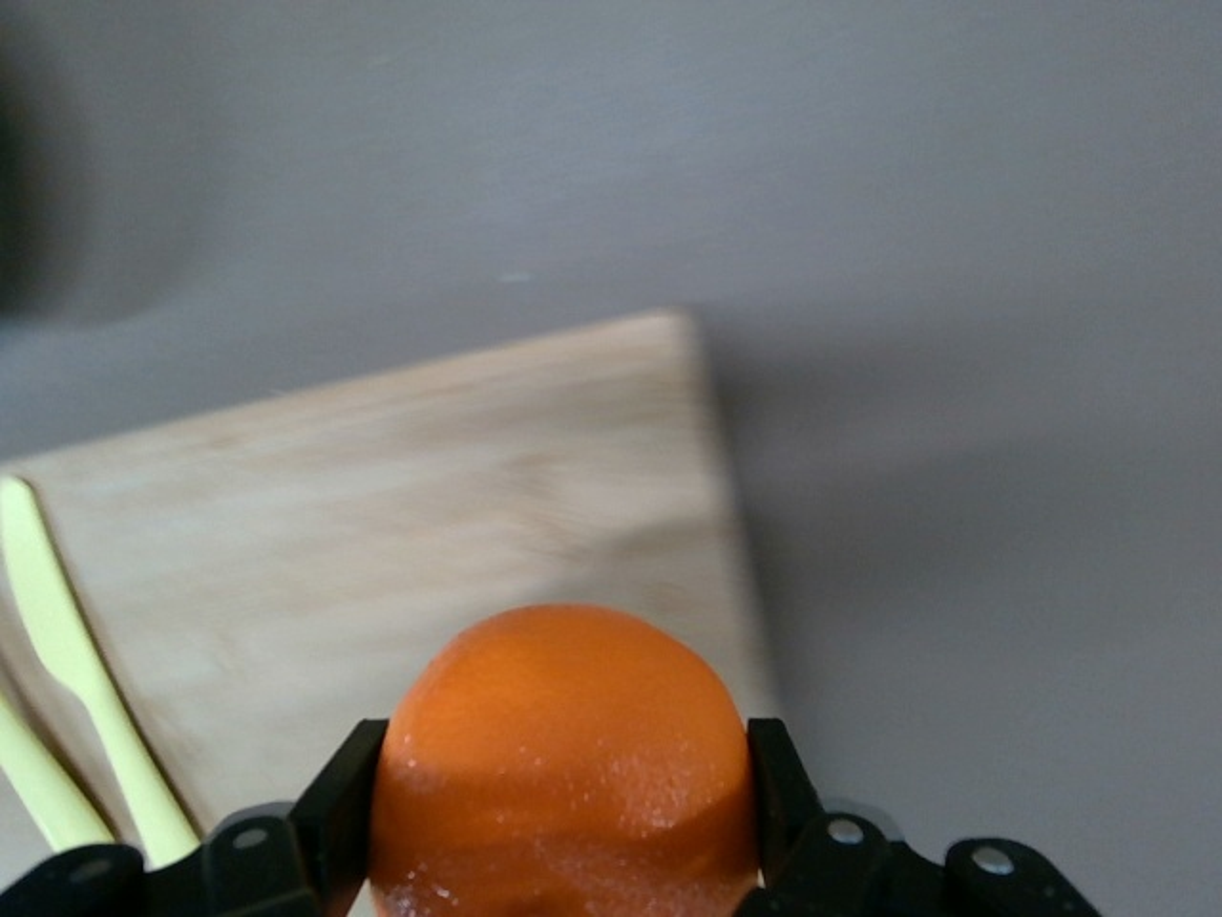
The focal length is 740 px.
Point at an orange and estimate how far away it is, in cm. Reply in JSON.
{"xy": [566, 763], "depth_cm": 12.1}
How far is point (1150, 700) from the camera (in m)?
0.251
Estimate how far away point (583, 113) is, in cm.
21.5
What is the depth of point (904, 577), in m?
0.246
